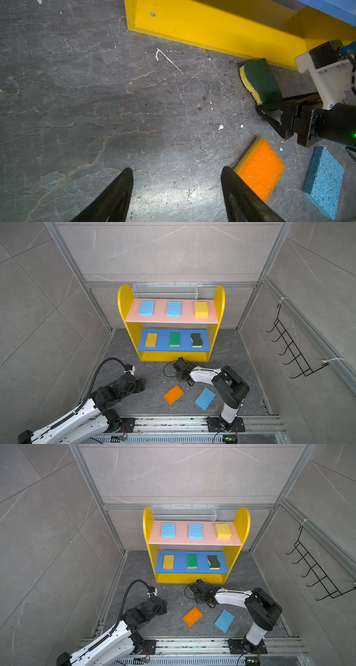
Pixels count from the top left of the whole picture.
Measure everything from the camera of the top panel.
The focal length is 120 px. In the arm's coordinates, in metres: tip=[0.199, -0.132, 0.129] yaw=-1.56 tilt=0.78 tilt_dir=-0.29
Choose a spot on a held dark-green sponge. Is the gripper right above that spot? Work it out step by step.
Held dark-green sponge: pixel (260, 80)
Spot straight below the gripper: (156, 158)
Error right in the picture: about 0.225 m
Error up in the picture: about 0.149 m
Picture right, in the arm's axes = (cos(yaw), sin(yaw)) = (cos(-1.56), sin(-1.56)) = (0.011, -1.000)
Picture up, in the arm's axes = (-sin(yaw), cos(yaw)) = (1.000, 0.011)
Move = error right * picture right + error up * picture up = 0.225 * (0.011, -1.000) + 0.149 * (1.000, 0.011) = (0.151, -0.223) m
New position = tip + move = (0.199, -0.132) + (0.151, -0.223) = (0.350, -0.355) m
Distance to move = sqrt(0.151^2 + (-0.223)^2) = 0.269 m
Lined up (within 0.02 m)? 0.269 >= 0.02, so no
